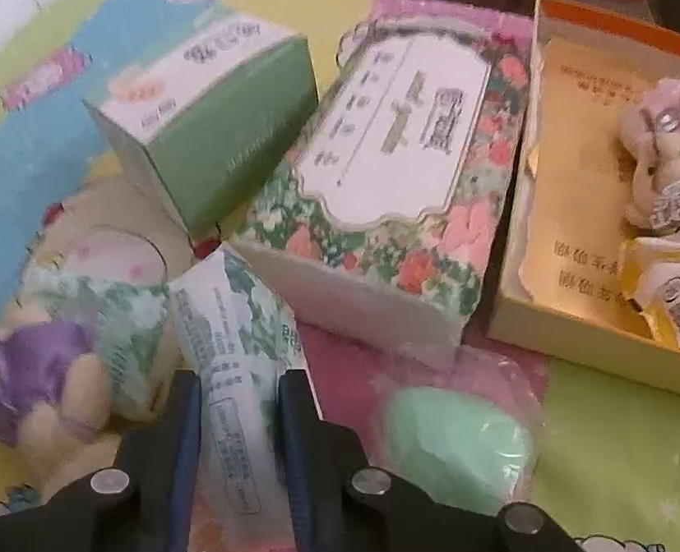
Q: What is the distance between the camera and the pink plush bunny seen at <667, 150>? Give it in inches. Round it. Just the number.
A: 7
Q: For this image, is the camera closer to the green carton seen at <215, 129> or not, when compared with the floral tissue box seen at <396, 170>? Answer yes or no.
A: No.
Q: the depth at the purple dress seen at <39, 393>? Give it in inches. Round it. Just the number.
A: 6
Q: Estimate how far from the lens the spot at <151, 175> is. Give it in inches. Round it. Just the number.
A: 8
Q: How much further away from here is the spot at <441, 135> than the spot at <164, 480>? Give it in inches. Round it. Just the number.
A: 4
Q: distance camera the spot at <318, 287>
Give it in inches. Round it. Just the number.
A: 7
